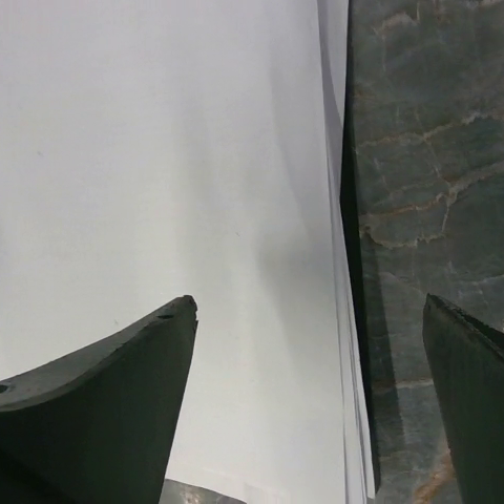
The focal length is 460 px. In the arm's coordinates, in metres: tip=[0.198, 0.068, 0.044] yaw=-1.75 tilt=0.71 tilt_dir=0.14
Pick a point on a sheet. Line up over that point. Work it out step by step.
Sheet: at (123, 125)
Where the gripper would land: (335, 275)
Error right in the image: about -0.095 m
Error up in the image: about 0.062 m
Image right, in the arm's axes = (cos(yaw), sin(yaw)) = (cos(-1.75), sin(-1.75)) = (-0.178, -0.984)
Image up, in the arm's axes = (-sin(yaw), cos(yaw)) = (0.984, -0.178)
Move = error right * image right + error up * image up = -0.095 * (-0.178, -0.984) + 0.062 * (0.984, -0.178) = (0.078, 0.082) m
New position = tip + move = (0.198, 0.068) + (0.078, 0.082) = (0.276, 0.150) m
Length of the move = sqrt(0.078^2 + 0.082^2) = 0.113 m
Lined up already (within 0.02 m)? 0.113 >= 0.02, so no
